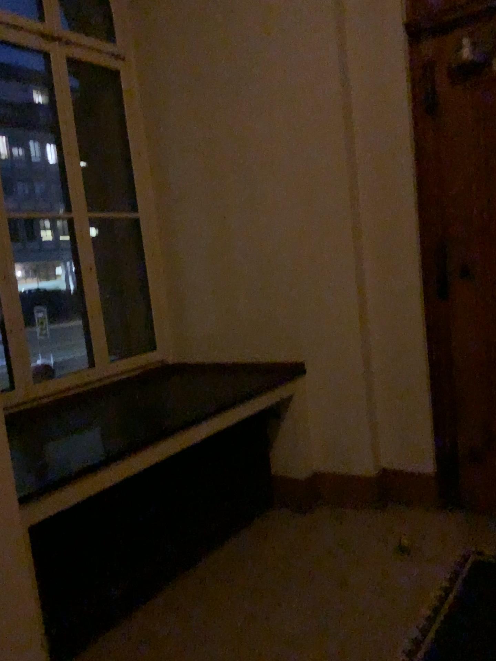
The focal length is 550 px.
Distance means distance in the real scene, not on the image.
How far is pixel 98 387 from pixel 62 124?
163cm

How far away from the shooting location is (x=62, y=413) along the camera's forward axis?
322 cm

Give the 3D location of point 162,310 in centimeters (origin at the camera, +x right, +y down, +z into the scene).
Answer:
(-60, -10, 393)

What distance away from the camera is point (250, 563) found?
2953mm

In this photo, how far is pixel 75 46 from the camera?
3396 mm

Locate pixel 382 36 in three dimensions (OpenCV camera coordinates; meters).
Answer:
(0.78, -1.65, 3.15)

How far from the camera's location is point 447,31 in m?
3.00

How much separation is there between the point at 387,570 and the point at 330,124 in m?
2.48

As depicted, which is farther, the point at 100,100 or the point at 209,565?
the point at 100,100

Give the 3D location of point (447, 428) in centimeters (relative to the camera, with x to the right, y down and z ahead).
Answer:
(124, 66, 341)

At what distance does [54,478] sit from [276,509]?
182 centimetres

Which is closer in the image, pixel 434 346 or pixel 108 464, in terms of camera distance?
pixel 108 464

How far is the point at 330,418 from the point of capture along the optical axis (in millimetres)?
3525

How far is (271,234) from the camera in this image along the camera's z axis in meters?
3.53

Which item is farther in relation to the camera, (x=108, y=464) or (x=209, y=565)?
(x=209, y=565)

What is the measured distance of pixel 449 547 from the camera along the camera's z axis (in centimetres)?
291

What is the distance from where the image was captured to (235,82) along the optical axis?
3486 millimetres

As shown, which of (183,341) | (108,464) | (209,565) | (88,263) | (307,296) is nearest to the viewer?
(108,464)

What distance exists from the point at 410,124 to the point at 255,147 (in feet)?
3.10

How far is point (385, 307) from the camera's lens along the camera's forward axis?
341cm

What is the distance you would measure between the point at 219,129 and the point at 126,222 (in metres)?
0.93

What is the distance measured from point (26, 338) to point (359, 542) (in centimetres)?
218

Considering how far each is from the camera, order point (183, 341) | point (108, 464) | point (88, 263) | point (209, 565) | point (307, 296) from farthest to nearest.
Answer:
1. point (183, 341)
2. point (307, 296)
3. point (88, 263)
4. point (209, 565)
5. point (108, 464)
